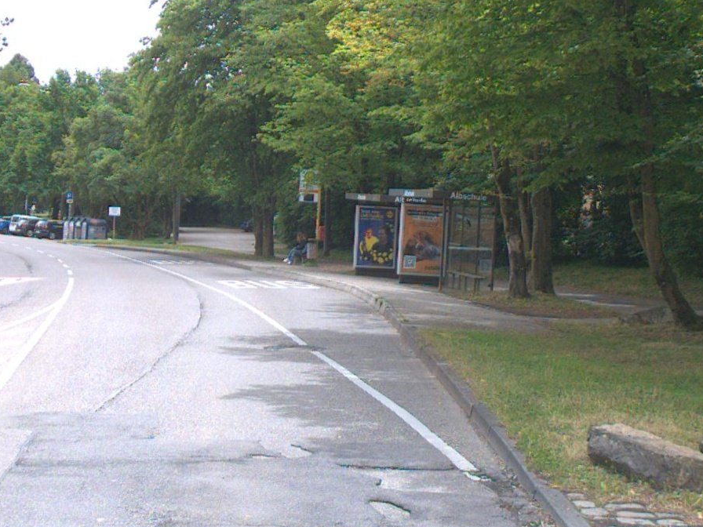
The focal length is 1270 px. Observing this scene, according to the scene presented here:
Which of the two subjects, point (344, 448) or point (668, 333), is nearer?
point (344, 448)

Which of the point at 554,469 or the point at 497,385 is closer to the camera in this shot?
the point at 554,469

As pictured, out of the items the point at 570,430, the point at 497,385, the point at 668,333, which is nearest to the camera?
the point at 570,430

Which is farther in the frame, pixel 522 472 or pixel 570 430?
pixel 570 430

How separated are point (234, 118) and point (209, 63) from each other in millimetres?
2826

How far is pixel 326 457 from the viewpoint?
8.38 m

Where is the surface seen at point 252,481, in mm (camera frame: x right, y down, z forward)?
(-596, 1242, 7589)

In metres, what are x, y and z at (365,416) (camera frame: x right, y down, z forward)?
(0.10, 1.18, 10.40)

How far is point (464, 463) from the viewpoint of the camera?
856 cm

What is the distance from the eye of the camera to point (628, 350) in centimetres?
1675

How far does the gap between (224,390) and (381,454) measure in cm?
357

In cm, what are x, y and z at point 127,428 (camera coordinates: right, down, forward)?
(-167, 117, 938)

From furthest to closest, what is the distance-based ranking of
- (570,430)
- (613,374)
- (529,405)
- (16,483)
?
(613,374), (529,405), (570,430), (16,483)

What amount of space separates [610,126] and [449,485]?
12.1 meters

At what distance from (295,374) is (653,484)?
645 cm

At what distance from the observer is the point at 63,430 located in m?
9.21

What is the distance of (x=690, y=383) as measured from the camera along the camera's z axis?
12.6 m

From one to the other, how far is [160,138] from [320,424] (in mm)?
49662

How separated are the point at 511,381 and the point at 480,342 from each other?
4.03 meters

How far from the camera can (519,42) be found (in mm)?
18850

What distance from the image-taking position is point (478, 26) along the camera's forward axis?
19.0 meters

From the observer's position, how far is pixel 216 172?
59724 mm

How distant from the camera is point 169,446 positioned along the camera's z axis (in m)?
8.68
